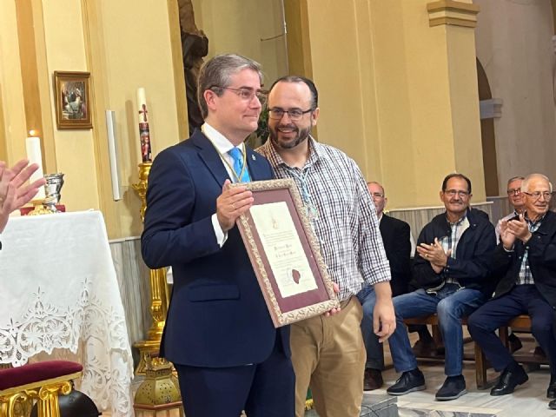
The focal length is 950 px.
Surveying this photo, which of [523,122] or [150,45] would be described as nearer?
[150,45]

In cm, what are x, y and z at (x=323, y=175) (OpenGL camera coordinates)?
(15, 11, -320)

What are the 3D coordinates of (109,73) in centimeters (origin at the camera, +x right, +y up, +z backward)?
(-103, 82, -579)

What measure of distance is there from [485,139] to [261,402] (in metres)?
9.11

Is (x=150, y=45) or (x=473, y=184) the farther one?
(x=473, y=184)

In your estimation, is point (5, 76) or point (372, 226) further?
point (5, 76)

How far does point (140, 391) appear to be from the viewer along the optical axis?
5133mm

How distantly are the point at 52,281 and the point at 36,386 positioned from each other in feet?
1.24

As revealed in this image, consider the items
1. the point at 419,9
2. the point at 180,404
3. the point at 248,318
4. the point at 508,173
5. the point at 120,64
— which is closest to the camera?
the point at 248,318

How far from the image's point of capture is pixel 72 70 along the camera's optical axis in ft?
18.5

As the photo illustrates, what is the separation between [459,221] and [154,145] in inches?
78.7

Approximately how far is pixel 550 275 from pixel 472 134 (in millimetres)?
3191

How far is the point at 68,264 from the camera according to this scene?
3541 millimetres

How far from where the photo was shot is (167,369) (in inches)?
204

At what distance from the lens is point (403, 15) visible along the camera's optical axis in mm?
8367

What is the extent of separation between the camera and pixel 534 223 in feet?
18.6

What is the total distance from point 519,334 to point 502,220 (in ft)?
5.42

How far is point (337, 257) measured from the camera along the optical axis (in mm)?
3160

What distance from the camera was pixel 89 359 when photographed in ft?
11.8

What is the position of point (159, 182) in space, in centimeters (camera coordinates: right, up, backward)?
(-33, 7, -263)

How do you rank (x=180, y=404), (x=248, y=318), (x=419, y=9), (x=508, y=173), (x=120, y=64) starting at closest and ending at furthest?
1. (x=248, y=318)
2. (x=180, y=404)
3. (x=120, y=64)
4. (x=419, y=9)
5. (x=508, y=173)

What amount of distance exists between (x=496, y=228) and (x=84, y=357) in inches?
168

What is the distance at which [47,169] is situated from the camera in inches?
215
